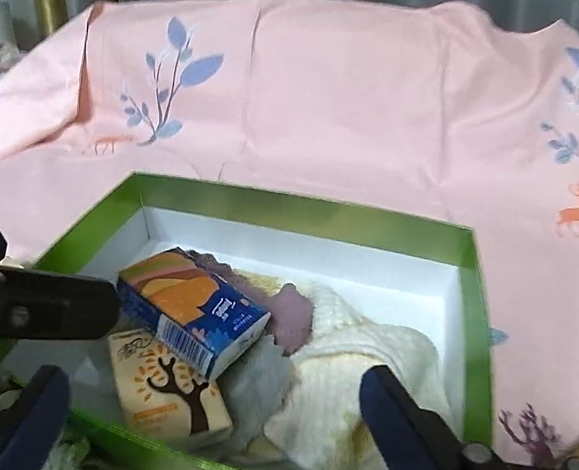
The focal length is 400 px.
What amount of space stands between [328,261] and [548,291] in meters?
0.213

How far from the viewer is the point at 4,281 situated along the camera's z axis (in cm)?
7.0

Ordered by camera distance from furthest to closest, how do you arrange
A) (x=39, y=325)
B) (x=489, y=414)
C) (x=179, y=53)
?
(x=179, y=53), (x=489, y=414), (x=39, y=325)

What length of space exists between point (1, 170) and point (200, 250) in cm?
35.1

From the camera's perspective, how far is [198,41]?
49.4cm

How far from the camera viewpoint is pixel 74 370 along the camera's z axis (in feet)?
0.740

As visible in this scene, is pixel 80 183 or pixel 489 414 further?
pixel 80 183

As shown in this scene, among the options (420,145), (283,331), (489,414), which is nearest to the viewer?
(489,414)

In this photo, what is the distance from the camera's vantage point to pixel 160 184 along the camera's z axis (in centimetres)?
30.7

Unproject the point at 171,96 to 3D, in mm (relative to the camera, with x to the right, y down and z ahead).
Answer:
(-158, -196, 517)

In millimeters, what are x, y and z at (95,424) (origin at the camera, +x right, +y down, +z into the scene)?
(-77, 77, 136)

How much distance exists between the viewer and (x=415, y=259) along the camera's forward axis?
0.287m

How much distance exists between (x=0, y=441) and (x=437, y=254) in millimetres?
278

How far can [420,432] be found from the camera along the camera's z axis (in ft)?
0.263

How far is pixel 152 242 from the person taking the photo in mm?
340

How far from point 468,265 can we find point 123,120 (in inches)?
19.99

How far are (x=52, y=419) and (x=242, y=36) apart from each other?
1.669 feet

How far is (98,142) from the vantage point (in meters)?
0.484

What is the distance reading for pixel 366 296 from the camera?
301 mm

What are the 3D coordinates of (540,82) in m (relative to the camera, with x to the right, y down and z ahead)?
(0.333, -0.198, 0.416)

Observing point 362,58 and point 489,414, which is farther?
point 362,58

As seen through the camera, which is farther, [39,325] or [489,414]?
[489,414]

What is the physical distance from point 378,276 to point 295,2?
40.2cm
